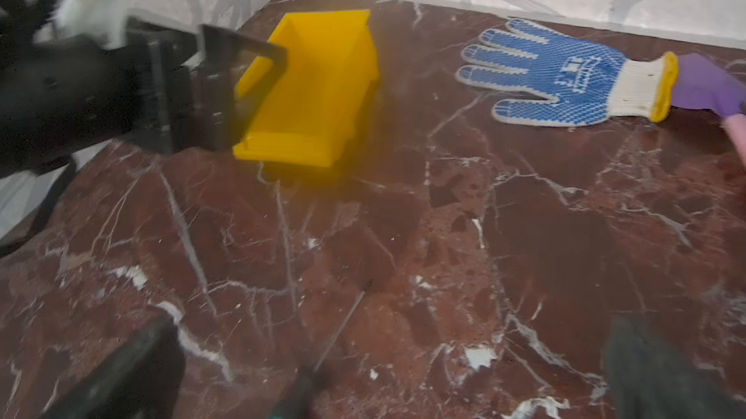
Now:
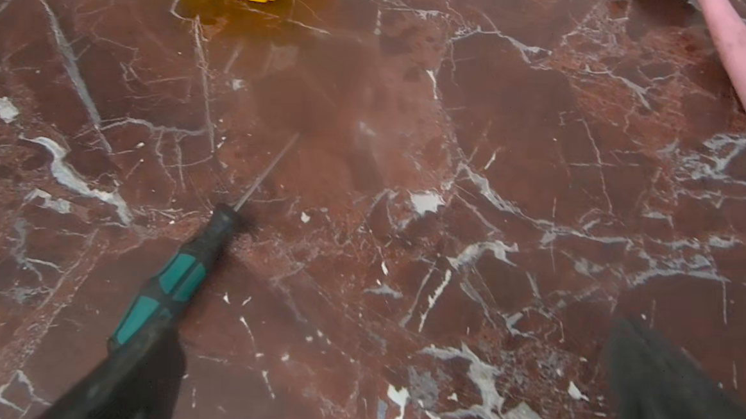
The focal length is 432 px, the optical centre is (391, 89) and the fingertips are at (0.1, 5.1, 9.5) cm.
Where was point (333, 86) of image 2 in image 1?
[391, 240]
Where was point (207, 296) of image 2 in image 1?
out of view
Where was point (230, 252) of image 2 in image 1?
[312, 410]
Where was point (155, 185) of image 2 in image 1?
[251, 344]
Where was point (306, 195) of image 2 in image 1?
[374, 351]
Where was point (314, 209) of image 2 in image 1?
[381, 366]
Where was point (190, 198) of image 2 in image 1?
[279, 357]
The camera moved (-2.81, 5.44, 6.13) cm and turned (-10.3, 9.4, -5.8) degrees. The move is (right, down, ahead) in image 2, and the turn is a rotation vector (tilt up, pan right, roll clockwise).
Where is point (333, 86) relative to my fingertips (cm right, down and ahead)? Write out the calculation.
Match in image 1: (391, 240)
Lens distortion: small, but non-square pixels can throw off triangulation
Depth: about 33.8 cm
Right of the camera = (x - centre x) * depth / focal length = (333 - 391) * 33.8 / 432 = -4.5 cm
Down from the camera = (y - centre y) * depth / focal length = (86 - 89) * 33.8 / 432 = -0.2 cm
From the fingertips = (right, down, depth) - fingertips = (-4.5, -0.2, 33.8) - (0.1, 5.1, 9.5) = (-4.6, -5.3, 24.3) cm
Between the fingers? no
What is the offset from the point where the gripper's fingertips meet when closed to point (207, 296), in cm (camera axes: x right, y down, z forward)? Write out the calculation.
Match in image 1: out of view, so can't triangulate
Depth: about 25.1 cm
Right of the camera: about -10.7 cm
Down from the camera: about 11.2 cm
From the fingertips = (right, down, depth) - fingertips = (-10.7, 11.2, 25.1) - (0.1, 5.1, 9.5) = (-10.8, 6.1, 15.6) cm
Between the fingers? no
